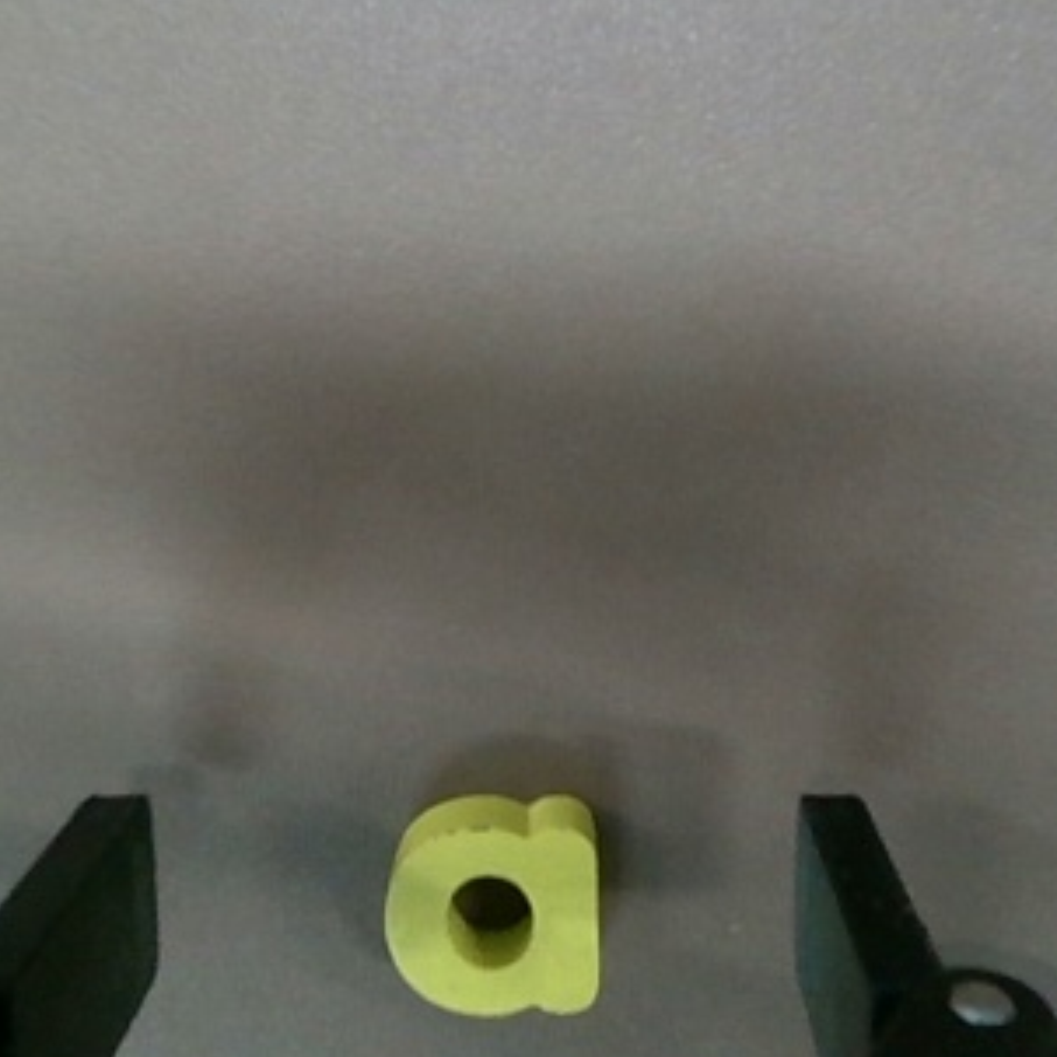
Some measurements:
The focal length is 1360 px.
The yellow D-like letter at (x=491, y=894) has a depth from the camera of 16 centimeters.
